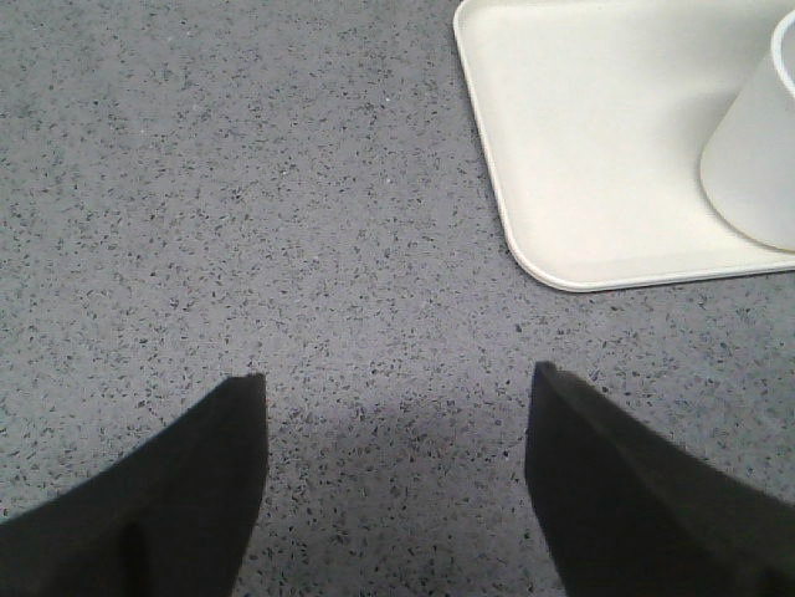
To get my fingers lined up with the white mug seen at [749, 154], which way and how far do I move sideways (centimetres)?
Right 17.0 centimetres
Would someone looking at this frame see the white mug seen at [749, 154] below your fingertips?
No
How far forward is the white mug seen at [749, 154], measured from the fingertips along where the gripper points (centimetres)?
19.5 centimetres
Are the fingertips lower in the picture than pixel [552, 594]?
No
